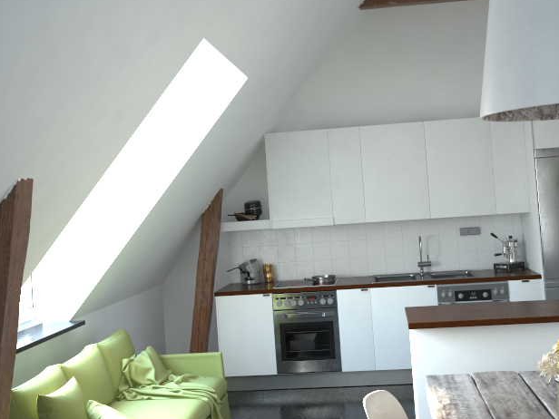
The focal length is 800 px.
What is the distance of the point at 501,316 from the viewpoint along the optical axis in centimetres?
493

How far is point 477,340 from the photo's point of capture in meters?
4.90

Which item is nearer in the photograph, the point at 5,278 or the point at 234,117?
the point at 5,278

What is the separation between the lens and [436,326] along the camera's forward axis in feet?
16.0

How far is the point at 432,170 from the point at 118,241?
313 centimetres

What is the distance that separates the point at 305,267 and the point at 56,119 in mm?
5032

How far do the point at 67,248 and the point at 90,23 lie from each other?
3.12 m

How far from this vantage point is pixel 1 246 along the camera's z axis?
3.34m

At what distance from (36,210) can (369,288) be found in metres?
4.05

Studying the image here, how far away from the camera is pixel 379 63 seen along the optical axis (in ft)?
26.1

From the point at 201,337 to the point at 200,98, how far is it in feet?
9.07

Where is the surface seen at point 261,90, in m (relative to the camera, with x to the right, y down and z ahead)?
(-0.14, -0.94, 6.27)

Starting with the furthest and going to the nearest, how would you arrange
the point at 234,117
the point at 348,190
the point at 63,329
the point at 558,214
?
the point at 348,190
the point at 558,214
the point at 234,117
the point at 63,329

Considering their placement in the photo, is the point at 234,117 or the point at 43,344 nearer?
the point at 43,344

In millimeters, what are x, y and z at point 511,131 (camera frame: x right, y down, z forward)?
(2130, -721, 7348)

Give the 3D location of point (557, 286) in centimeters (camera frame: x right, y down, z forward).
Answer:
(242, 66, 701)

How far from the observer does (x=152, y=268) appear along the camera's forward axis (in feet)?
23.7

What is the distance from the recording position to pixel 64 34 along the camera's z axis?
2.83 meters

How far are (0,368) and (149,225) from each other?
8.83 ft

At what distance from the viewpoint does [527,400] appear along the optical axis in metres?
3.47

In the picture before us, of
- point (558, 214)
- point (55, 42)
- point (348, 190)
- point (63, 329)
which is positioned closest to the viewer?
point (55, 42)

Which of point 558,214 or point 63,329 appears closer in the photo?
point 63,329

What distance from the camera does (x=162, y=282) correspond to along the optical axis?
27.0ft
